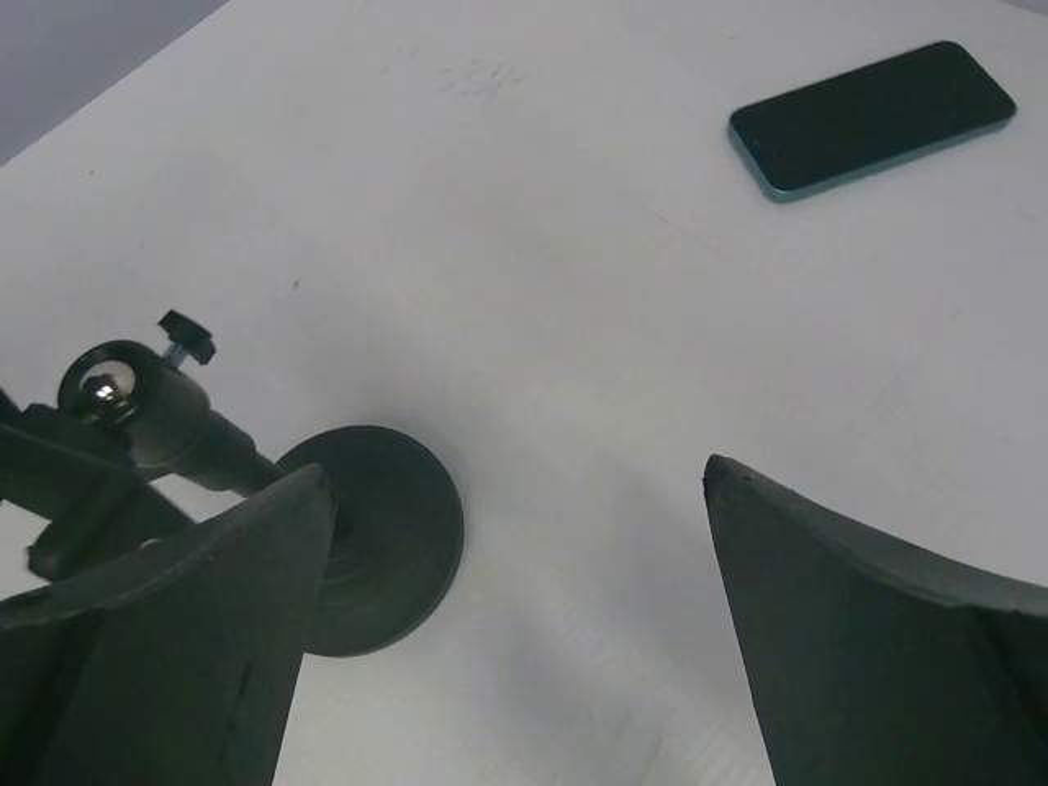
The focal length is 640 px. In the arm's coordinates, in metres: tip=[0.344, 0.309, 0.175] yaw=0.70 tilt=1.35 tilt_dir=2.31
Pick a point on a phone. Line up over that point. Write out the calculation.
Phone: at (871, 118)
Where the gripper would land: (583, 595)
Gap right in the image ≈ 0.177 m
Gap up in the image ≈ 0.257 m
Image right, in the arm's axes = (cos(yaw), sin(yaw)) = (cos(0.70), sin(0.70)) = (0.765, 0.644)
Image up, in the arm's axes = (-sin(yaw), cos(yaw)) = (-0.644, 0.765)
Move = gap right × image right + gap up × image up = 0.177 × (0.765, 0.644) + 0.257 × (-0.644, 0.765) = (-0.030, 0.311) m
Target = tip + move = (0.344, 0.309) + (-0.030, 0.311) = (0.314, 0.620) m
Distance to move = √((-0.030)² + 0.311²) = 0.312 m
Lined up before moving (within 0.02 m)? 0.312 ≥ 0.02, so no
